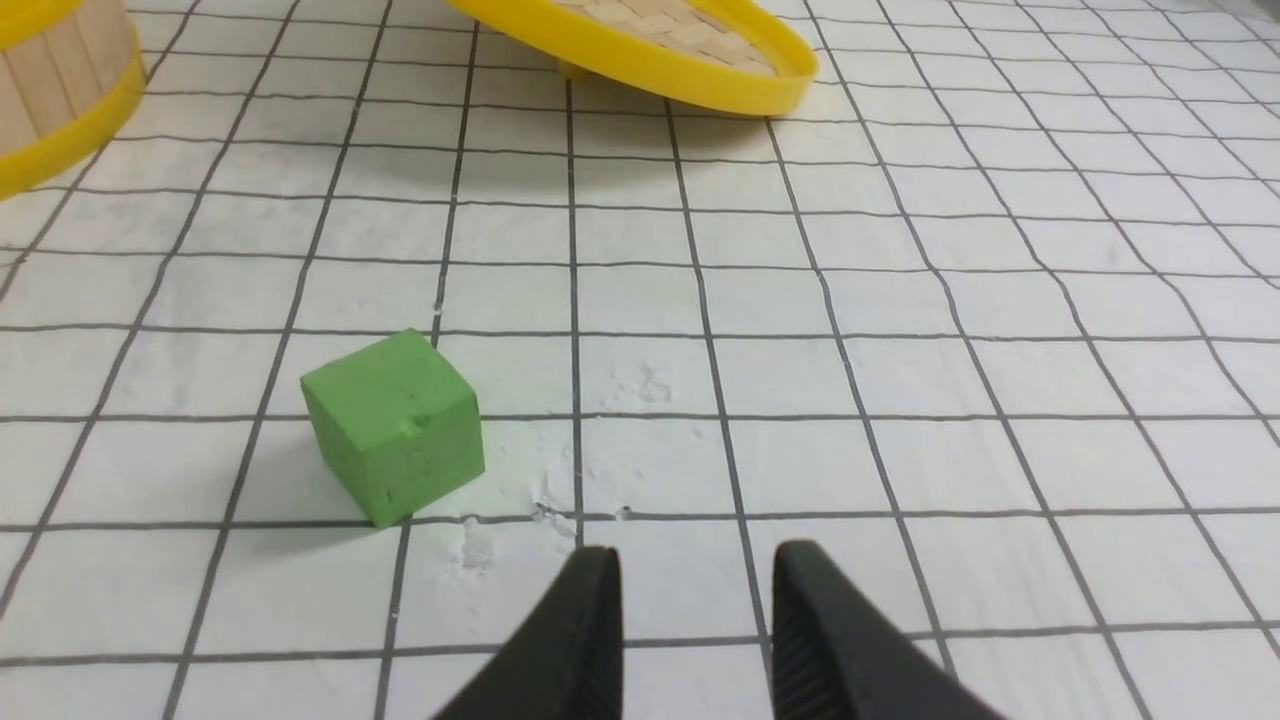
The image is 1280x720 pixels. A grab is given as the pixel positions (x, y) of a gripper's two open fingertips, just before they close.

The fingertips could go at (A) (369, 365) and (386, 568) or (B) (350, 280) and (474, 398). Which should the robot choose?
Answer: A

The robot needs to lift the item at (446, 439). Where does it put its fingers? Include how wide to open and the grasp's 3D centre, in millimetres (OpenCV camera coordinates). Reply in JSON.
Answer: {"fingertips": [[305, 501], [484, 408]], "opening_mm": 57, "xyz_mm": [-74, 22, 261]}

